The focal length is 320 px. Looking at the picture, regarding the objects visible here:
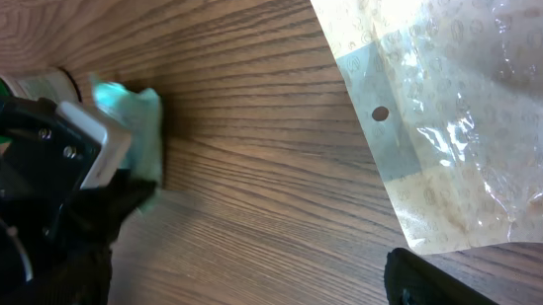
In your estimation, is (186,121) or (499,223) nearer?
(499,223)

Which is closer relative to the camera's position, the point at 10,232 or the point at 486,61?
the point at 486,61

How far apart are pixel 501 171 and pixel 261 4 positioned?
0.503 feet

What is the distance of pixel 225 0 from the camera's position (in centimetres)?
20.5

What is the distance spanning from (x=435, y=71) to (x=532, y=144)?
4.6 centimetres

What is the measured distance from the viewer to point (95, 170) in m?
0.184

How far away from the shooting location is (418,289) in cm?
8.2

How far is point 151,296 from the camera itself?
0.400 m

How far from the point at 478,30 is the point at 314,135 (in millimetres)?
103

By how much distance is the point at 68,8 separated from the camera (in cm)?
29.4

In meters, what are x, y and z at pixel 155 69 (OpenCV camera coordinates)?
(-0.096, -0.069, 0.259)

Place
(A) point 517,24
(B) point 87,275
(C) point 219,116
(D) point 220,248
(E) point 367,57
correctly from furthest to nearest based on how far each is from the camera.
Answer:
(D) point 220,248 > (C) point 219,116 > (E) point 367,57 > (A) point 517,24 > (B) point 87,275

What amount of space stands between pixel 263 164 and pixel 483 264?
0.464 ft

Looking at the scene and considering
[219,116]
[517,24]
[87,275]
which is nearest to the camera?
[87,275]

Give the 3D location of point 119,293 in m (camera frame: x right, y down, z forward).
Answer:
(-0.220, 0.204, 0.453)

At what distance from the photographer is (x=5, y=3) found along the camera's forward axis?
0.355 m

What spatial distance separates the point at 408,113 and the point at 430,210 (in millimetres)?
52

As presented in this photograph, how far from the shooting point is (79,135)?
175 mm

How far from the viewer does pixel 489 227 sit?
15.9 cm

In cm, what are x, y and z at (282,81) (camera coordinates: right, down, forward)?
(0.7, -4.5, 20.4)

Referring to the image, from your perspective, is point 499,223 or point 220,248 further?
point 220,248

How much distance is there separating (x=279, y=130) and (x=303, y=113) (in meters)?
0.023

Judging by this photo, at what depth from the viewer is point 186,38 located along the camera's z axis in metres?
0.232
